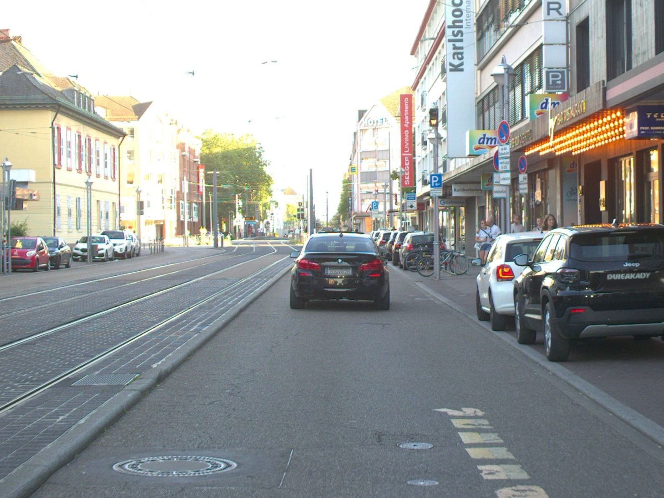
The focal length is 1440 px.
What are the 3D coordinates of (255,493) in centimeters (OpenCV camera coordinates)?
(-45, 141, 837)

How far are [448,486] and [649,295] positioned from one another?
749 cm

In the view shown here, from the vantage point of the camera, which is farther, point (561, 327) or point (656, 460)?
point (561, 327)

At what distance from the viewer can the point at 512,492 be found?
28.0ft

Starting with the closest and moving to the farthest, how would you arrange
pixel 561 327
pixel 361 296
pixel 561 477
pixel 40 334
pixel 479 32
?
pixel 561 477
pixel 561 327
pixel 40 334
pixel 361 296
pixel 479 32

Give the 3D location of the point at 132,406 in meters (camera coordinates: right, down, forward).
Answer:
(-1.65, 1.29, 11.88)

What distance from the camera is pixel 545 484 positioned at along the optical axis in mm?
8750

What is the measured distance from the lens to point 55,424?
1070 cm

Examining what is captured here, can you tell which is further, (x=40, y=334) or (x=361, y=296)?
(x=361, y=296)

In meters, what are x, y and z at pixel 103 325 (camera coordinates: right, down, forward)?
(-3.49, 1.17, 22.00)

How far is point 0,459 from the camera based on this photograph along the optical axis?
908 centimetres

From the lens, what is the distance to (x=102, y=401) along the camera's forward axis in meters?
12.0

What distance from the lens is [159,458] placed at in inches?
379

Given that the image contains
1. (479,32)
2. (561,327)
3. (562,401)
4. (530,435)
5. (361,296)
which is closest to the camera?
(530,435)

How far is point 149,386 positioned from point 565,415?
148 inches

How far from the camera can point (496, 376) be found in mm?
15223

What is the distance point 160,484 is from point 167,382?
201 inches

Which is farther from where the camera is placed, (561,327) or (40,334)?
(40,334)

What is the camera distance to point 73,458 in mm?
9027

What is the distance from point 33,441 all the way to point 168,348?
7588 mm

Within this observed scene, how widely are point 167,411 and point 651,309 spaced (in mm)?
6112

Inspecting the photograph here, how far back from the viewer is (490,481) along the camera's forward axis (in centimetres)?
886

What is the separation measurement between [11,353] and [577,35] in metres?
24.5
